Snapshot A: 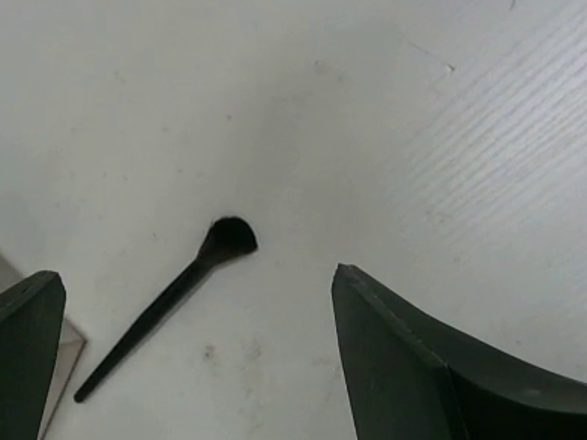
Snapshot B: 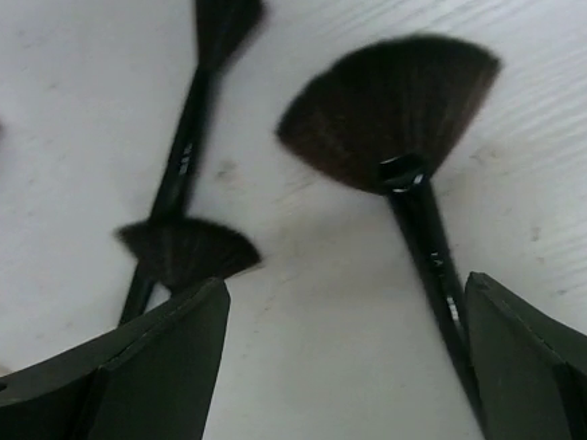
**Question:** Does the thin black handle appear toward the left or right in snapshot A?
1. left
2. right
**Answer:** 1

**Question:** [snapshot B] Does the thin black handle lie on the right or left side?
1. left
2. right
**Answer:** 2

